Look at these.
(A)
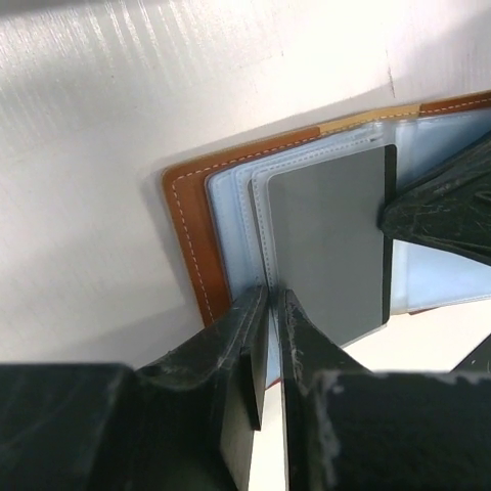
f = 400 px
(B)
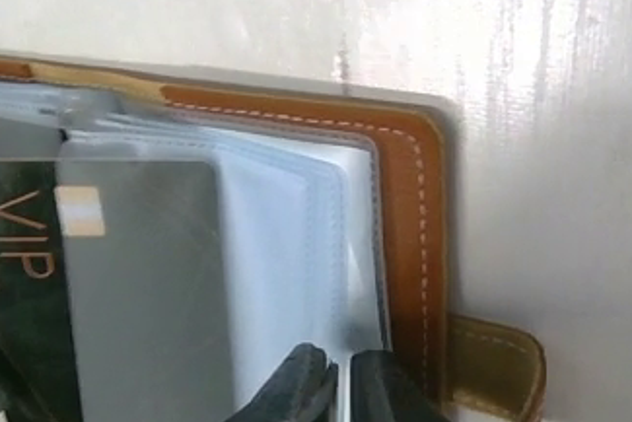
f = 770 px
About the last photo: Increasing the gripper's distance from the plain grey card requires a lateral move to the right.
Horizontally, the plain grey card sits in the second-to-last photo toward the right.
